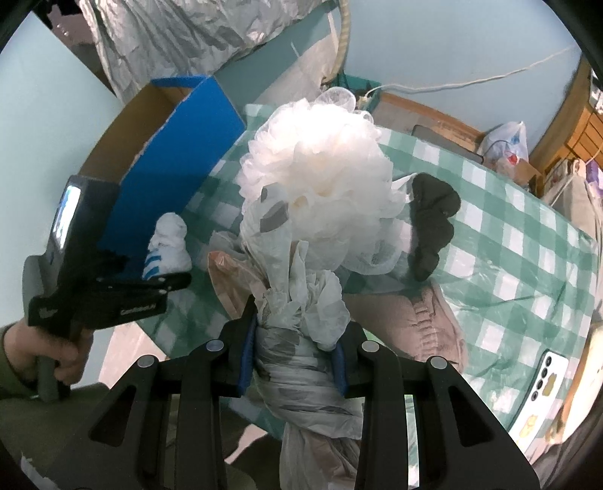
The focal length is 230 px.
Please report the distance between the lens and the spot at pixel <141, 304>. 16.5 cm
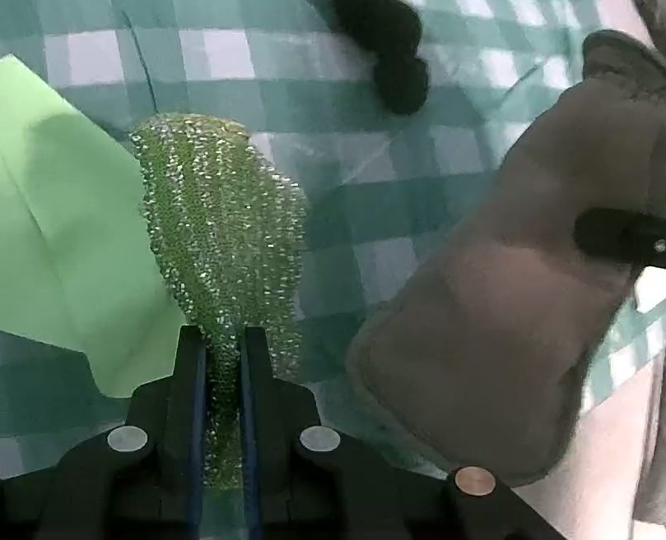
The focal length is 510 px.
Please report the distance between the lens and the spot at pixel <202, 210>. 11.5 cm
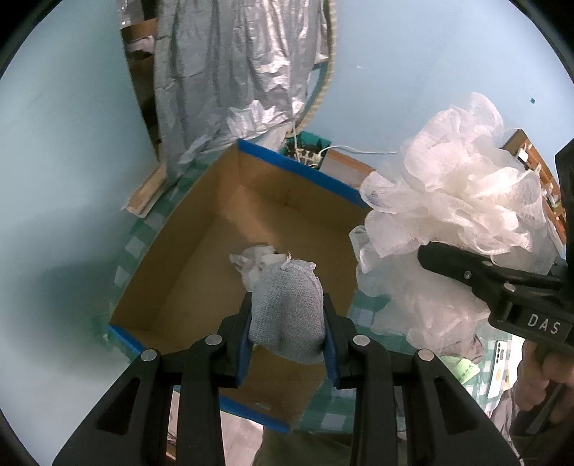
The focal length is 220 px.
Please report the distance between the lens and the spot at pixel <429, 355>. 6.1 cm
